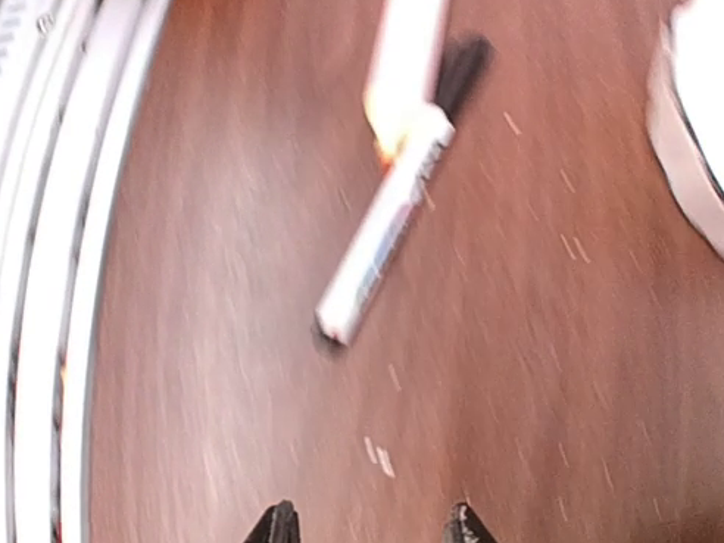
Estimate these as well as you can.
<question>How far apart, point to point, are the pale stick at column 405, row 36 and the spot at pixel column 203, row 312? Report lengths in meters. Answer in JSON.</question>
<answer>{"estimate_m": 0.141}</answer>
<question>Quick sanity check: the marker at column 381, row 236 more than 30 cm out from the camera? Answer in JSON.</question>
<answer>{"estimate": false}</answer>
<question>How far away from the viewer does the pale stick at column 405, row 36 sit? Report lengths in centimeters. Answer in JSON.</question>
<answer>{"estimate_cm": 19.4}</answer>
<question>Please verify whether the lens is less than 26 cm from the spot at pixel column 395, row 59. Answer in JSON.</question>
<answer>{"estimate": true}</answer>
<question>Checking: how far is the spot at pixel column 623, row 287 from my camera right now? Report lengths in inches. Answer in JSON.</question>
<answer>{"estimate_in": 7.1}</answer>
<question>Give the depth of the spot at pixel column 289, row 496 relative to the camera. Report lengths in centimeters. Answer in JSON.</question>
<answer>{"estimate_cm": 17.7}</answer>
